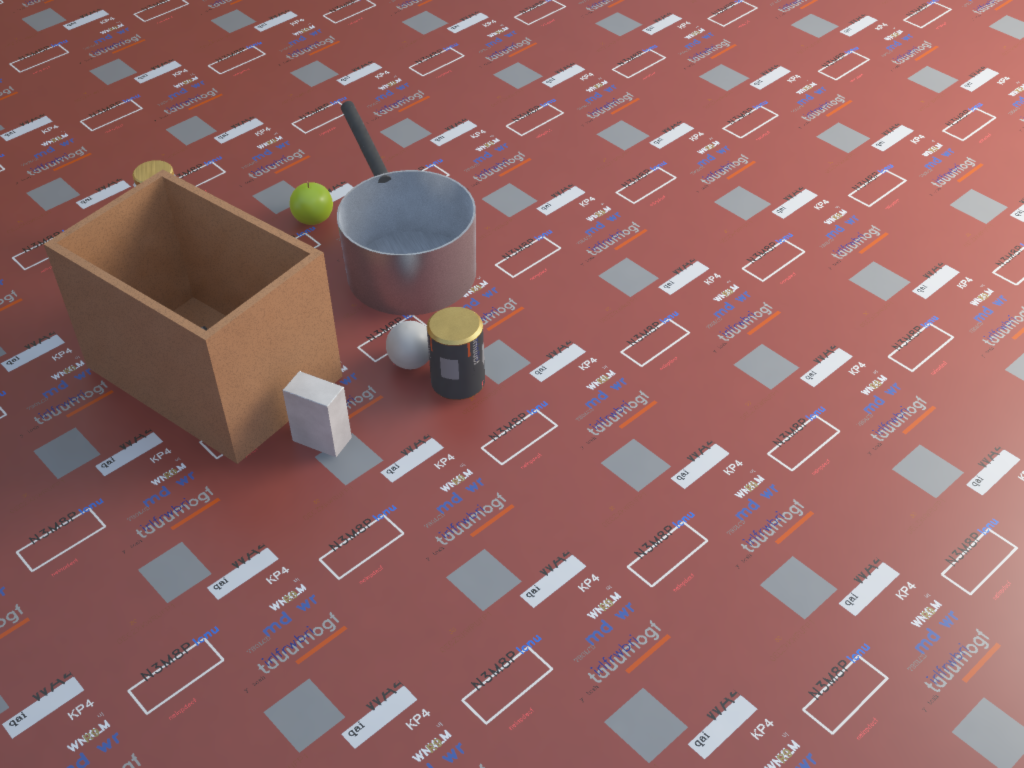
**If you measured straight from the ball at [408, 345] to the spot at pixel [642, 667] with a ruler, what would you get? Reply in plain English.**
The spot at pixel [642, 667] lies at a distance from the ball at [408, 345] of about 0.55 m.

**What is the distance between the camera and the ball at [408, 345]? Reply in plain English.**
The depth at the ball at [408, 345] is 1.70 m.

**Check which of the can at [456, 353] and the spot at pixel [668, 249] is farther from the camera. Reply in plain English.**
Depth comparison of the can at [456, 353] and the spot at pixel [668, 249]: the farther is the spot at pixel [668, 249].

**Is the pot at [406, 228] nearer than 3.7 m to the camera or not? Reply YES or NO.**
YES

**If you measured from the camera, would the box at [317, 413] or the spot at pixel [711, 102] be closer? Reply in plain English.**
Between the box at [317, 413] and the spot at pixel [711, 102], the lens is nearest to the box at [317, 413].

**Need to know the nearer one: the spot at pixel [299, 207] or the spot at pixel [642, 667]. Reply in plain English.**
Weighing the spot at pixel [299, 207] against the spot at pixel [642, 667] for camera distance, the nearer is the spot at pixel [642, 667].

